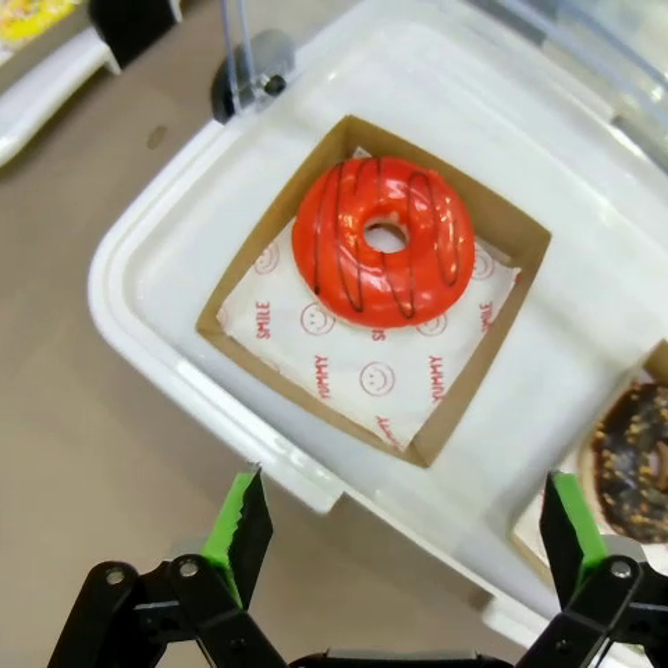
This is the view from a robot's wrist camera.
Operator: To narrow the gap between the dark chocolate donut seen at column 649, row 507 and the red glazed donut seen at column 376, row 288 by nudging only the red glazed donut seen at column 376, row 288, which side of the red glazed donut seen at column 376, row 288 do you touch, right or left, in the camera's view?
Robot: left
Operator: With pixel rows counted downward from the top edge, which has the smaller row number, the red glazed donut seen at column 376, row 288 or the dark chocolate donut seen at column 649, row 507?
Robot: the red glazed donut
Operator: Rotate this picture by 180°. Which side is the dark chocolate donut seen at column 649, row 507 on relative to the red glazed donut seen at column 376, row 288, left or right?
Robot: left
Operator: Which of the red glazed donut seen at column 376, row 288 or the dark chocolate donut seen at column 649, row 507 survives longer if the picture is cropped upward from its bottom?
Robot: the red glazed donut
